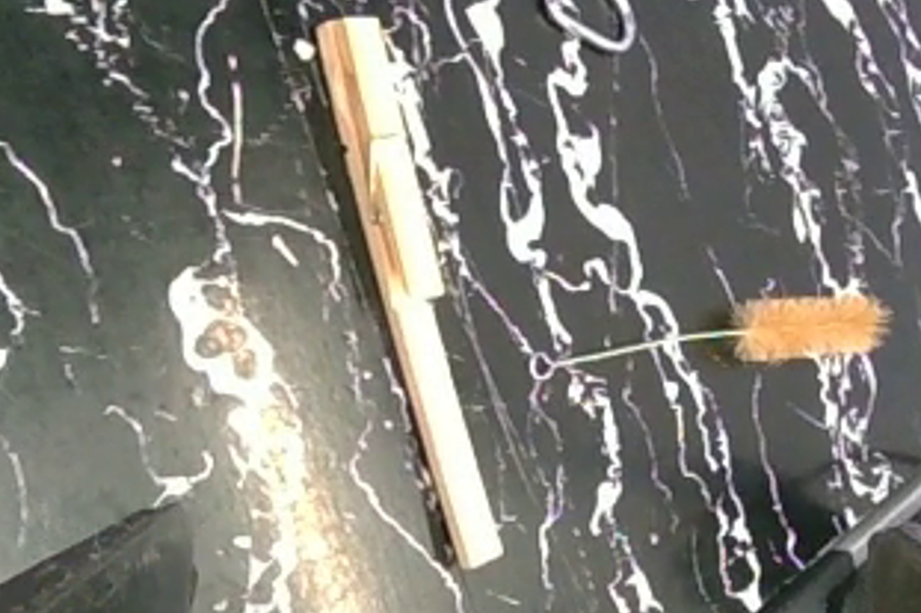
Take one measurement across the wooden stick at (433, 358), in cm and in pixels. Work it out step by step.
True span ≈ 17.4 cm
Endpoints: (353, 19), (482, 564)
Span in pixels = √((482 - 353)² + (564 - 19)²) = 560 px
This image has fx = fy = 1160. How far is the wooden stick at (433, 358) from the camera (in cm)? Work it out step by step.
Depth = focal length · true span / span in pixels = 1160 · 17.4 / 560 = 36.0 cm
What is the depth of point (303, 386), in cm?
34.5
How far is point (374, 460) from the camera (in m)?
0.360
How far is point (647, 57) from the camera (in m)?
0.471
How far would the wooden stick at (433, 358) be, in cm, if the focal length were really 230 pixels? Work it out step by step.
Depth = focal length · true span / span in pixels = 230 · 17.4 / 560 = 7.1 cm
